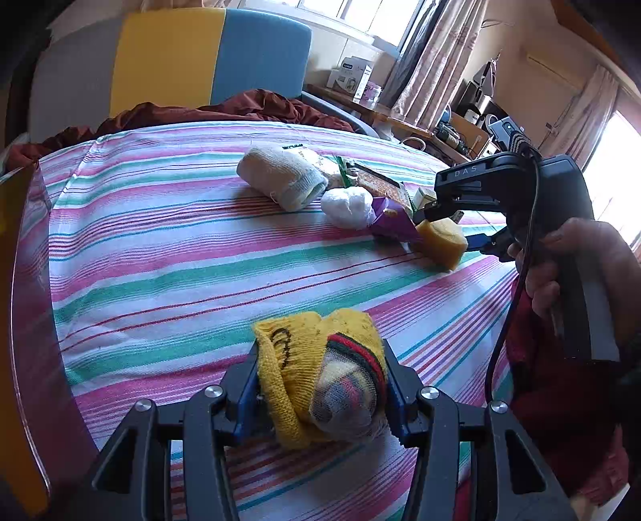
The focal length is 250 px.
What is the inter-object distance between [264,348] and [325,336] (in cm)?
2.5

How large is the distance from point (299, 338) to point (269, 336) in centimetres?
1.4

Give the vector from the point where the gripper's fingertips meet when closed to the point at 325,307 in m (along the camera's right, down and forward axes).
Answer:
(0.005, -0.017, 0.027)

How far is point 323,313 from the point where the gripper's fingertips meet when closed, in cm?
2.8

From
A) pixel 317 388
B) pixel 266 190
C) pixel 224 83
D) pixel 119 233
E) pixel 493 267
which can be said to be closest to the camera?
pixel 317 388

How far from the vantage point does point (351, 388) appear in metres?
0.083

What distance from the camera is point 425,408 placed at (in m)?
0.070

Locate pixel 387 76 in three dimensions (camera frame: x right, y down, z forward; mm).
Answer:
(461, -1365, 1180)

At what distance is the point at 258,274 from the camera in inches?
6.26

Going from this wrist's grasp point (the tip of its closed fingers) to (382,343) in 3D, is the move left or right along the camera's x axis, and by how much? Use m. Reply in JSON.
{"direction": "right", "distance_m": 0.031}

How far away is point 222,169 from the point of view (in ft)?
0.769

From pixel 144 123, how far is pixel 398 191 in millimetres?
418

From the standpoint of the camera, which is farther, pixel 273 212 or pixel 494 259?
pixel 494 259

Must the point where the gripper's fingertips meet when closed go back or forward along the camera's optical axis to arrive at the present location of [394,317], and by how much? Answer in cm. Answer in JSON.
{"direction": "forward", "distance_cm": 3.9}

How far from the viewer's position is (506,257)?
211 millimetres

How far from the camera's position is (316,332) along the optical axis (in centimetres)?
9.9

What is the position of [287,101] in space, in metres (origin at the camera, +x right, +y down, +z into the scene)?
(-0.085, -0.484, 0.536)

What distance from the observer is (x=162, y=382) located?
9.5 cm

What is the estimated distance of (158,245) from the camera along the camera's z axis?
0.479 feet

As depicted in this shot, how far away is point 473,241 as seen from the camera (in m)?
0.231

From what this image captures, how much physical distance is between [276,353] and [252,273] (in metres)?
0.076

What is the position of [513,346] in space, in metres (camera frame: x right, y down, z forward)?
(0.191, 0.065, 0.179)

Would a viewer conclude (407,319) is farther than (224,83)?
No

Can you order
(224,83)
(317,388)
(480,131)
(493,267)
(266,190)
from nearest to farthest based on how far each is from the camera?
(317,388) < (266,190) < (493,267) < (224,83) < (480,131)

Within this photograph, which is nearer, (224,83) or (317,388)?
(317,388)

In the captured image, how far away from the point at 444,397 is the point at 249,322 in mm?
106

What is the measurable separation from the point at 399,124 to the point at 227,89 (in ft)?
2.408
